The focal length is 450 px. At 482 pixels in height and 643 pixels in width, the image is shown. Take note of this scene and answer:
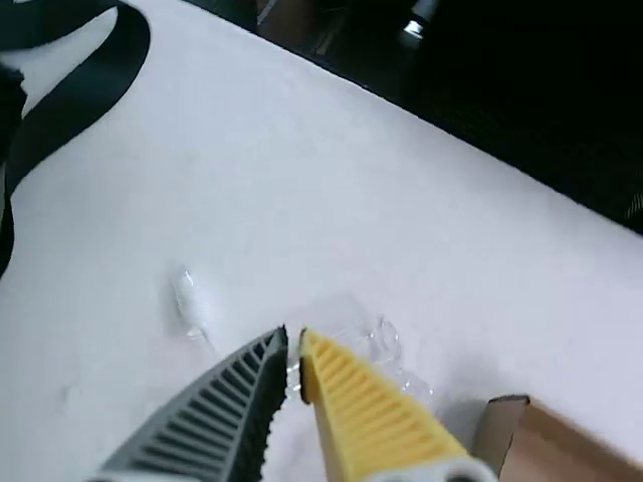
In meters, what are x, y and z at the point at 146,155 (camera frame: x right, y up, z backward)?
(-0.140, 0.070, -0.364)

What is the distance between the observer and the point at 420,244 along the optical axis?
390 millimetres

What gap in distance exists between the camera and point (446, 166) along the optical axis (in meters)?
0.423

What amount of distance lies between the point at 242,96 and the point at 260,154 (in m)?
0.059

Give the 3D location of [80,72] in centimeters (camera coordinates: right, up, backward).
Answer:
(-19.3, 13.6, -36.6)

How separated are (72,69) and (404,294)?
0.324m

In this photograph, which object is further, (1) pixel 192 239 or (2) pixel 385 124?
(2) pixel 385 124

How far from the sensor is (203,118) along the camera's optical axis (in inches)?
15.21

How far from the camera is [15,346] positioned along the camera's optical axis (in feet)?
0.968

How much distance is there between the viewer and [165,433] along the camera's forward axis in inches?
3.33

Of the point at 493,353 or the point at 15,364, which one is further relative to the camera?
the point at 493,353

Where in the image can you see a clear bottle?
[373,352]

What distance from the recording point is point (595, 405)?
1.222 feet

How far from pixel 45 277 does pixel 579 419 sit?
1.365 feet

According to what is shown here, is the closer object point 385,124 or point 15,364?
point 15,364

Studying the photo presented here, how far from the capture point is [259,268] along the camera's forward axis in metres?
0.351

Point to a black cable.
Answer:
(69, 96)

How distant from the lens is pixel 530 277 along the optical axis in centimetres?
40.1

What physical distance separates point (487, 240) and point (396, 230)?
0.086m
